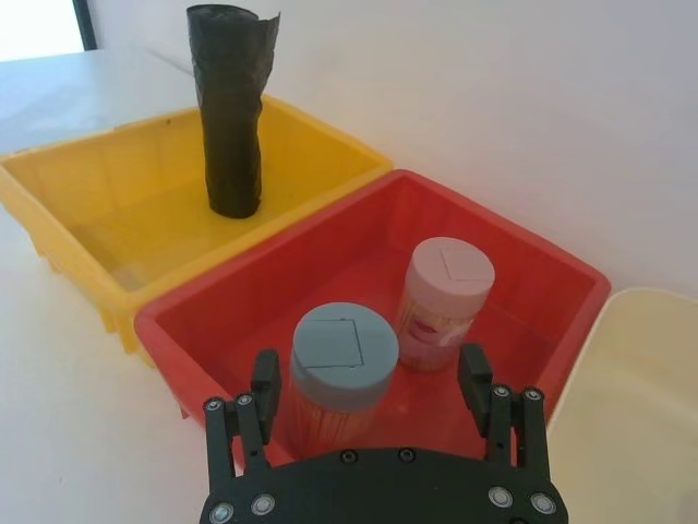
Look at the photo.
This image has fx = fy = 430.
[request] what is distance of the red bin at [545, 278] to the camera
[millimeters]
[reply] approximately 325 mm
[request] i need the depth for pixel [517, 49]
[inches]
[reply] approximately 13.0 in
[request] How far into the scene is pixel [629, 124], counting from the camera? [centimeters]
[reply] approximately 30.6 cm
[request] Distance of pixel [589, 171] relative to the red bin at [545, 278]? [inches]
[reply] approximately 3.7 in
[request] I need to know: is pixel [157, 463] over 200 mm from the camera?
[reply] yes
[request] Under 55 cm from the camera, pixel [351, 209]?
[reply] yes
